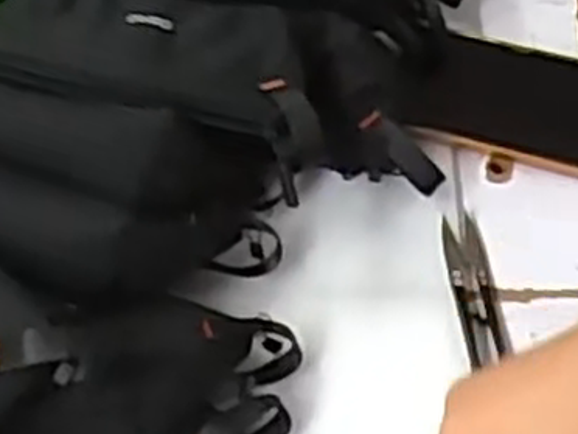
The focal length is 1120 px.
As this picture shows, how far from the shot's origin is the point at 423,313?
0.592m

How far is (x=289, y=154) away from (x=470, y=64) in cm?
15.5

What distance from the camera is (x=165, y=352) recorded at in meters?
0.545

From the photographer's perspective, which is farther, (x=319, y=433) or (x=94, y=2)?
(x=94, y=2)

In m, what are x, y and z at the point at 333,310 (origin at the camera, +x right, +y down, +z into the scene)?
(0.024, 0.049, 0.597)

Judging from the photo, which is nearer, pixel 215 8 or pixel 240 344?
pixel 240 344

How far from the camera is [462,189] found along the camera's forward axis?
2.059ft

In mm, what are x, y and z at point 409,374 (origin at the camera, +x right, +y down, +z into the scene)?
(61, 79, 576)

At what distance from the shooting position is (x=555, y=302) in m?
0.585

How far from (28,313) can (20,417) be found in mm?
50

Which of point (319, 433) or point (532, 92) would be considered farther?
point (532, 92)

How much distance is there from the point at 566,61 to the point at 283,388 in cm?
25.6

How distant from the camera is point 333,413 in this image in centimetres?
57.2

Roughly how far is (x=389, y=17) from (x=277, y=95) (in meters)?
0.110

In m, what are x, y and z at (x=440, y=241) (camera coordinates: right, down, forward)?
(0.083, 0.014, 0.610)

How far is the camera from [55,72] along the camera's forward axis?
60.5cm

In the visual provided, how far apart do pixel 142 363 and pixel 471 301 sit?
0.573ft

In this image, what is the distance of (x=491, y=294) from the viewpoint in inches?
23.51

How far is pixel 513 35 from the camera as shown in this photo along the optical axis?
2.227 feet

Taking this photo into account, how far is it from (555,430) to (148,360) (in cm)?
24.9

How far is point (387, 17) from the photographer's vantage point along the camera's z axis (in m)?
0.650
